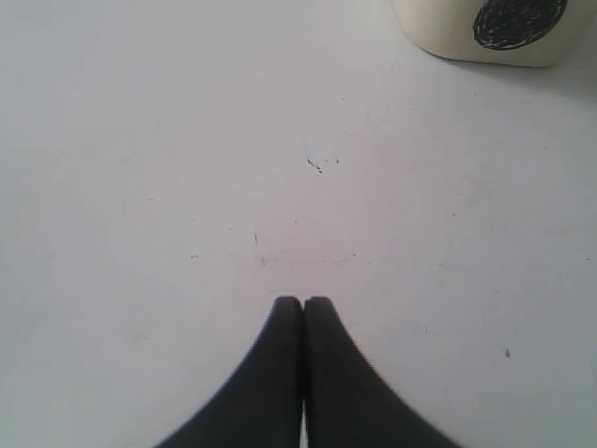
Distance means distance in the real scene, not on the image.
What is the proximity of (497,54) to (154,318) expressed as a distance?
376 mm

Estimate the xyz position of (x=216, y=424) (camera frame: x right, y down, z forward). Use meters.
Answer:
(-0.011, 0.027, 0.069)

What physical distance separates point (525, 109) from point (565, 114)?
0.036 meters

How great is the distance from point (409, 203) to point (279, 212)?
0.091 meters

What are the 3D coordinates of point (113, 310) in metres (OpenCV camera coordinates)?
(-0.091, 0.042, 0.252)

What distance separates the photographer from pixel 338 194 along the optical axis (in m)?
0.336

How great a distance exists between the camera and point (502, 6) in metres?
0.421

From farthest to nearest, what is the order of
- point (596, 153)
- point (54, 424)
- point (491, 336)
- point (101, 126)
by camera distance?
point (596, 153)
point (101, 126)
point (491, 336)
point (54, 424)

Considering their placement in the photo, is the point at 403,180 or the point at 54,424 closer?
the point at 54,424

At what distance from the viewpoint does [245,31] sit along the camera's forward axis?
436mm

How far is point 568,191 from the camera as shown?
37.6cm

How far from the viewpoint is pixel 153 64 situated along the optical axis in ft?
1.282

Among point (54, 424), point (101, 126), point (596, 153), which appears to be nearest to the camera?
point (54, 424)

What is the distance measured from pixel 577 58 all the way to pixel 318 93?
0.902ft

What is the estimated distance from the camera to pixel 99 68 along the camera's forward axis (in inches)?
14.88

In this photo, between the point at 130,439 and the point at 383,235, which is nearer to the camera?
the point at 130,439

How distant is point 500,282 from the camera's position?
31.2 cm

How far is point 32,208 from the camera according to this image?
28.6 cm

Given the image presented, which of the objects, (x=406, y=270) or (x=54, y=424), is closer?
(x=54, y=424)

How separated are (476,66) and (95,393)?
0.404 m

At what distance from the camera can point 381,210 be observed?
0.335 metres

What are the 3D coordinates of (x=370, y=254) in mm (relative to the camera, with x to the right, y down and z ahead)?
(44, 18, 309)

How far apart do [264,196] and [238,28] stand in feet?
0.636
